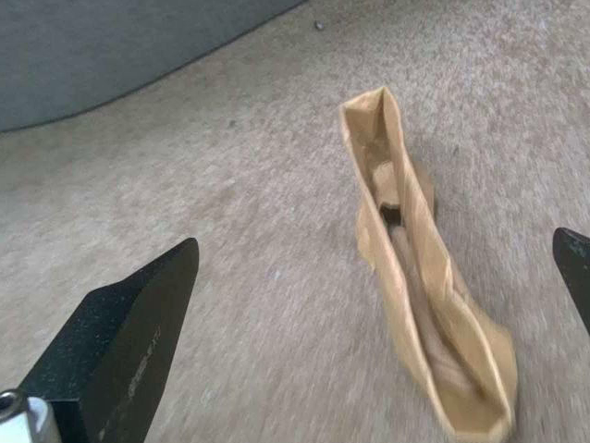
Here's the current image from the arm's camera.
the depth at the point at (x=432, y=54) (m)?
Roughly 0.441 m
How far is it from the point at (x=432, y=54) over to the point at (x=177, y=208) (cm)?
Roughly 27.1 cm
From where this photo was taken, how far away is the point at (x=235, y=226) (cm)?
Roughly 40.1 cm
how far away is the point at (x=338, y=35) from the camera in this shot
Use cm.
Roughly 48.1 cm
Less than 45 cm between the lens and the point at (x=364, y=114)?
Yes
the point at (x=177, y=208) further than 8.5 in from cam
Yes
